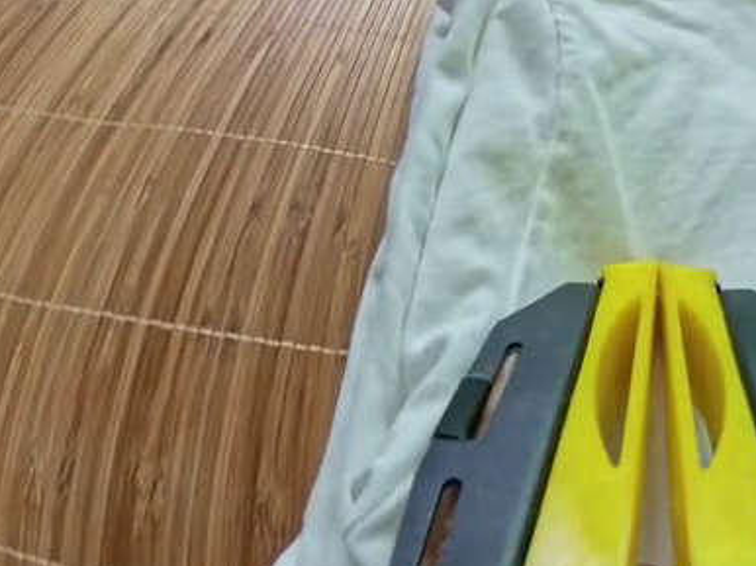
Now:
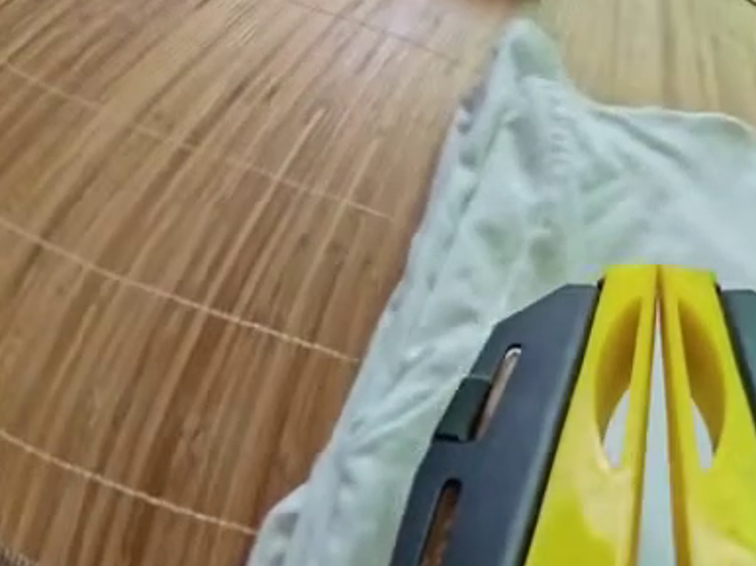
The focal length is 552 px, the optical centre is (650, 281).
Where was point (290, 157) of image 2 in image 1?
[232, 107]
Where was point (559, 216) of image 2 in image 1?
[577, 124]
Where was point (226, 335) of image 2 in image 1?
[172, 350]
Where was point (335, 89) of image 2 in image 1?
[282, 17]
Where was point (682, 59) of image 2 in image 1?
out of view
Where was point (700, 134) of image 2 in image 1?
[732, 4]
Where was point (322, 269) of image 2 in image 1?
[282, 238]
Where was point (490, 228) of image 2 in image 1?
[492, 152]
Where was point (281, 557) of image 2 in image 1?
out of view
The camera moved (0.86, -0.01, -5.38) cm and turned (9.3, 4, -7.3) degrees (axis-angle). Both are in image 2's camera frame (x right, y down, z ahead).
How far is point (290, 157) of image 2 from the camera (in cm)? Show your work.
Same point in image 1: (232, 107)
Lens distortion: too large to triangulate
Estimated depth ~ 20.3 cm
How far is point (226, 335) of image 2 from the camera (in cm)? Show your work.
Same point in image 1: (172, 350)
Lens distortion: too large to triangulate
Estimated depth ~ 15.2 cm
